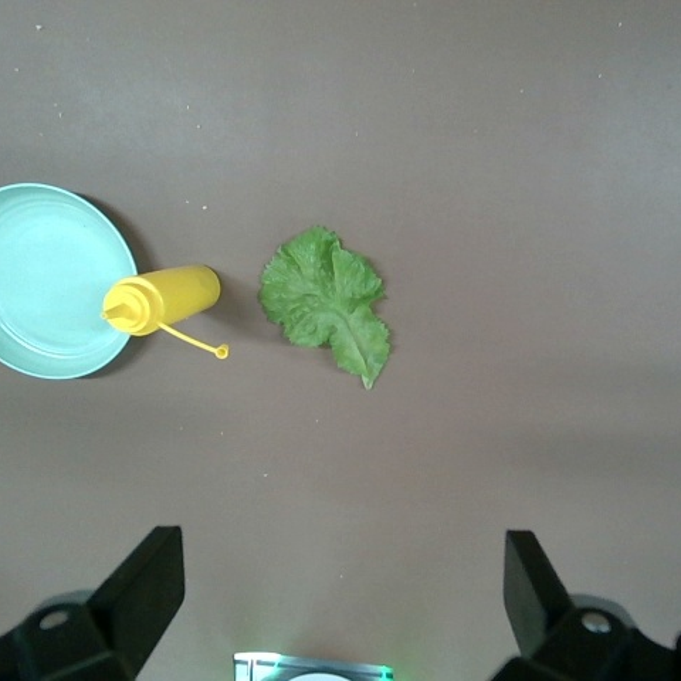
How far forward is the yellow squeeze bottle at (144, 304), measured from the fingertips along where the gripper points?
Close to 27.0 centimeters.

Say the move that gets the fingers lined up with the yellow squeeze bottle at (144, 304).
17.4 centimeters to the left and 5.9 centimeters up.

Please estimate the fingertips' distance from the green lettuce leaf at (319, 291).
Looks like 40.8 centimeters.

